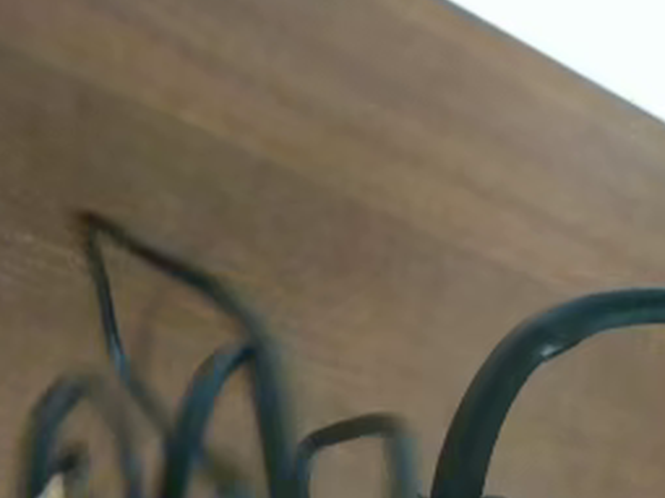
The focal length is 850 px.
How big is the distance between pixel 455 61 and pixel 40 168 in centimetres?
24.0

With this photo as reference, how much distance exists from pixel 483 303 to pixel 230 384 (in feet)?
0.486

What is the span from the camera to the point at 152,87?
1.460 feet

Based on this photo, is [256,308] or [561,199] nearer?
[256,308]

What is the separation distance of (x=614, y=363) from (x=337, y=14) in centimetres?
26.3

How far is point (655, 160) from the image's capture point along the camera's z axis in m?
0.543

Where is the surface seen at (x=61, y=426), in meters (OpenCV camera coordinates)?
(-0.116, 0.077, 0.393)

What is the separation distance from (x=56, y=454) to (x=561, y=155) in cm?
32.8

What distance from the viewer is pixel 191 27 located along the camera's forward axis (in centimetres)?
46.0

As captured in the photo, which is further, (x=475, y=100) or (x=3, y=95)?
(x=475, y=100)

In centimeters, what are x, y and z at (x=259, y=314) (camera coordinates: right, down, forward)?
(-3.4, 3.2, 43.3)

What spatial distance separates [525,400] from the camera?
468 millimetres

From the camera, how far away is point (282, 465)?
418 millimetres

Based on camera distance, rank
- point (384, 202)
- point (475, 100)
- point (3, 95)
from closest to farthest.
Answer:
point (3, 95) → point (384, 202) → point (475, 100)

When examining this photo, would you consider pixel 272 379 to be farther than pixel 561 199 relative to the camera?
No

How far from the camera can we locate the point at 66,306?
1.333 feet

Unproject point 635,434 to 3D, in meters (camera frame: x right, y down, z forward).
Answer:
(0.181, 0.111, 0.486)

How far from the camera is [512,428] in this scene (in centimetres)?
46.2

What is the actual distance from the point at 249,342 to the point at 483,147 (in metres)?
0.184

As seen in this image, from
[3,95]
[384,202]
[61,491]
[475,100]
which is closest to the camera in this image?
[61,491]

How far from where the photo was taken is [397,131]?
19.06 inches

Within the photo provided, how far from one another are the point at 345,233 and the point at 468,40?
0.153 metres

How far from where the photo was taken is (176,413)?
1.342ft
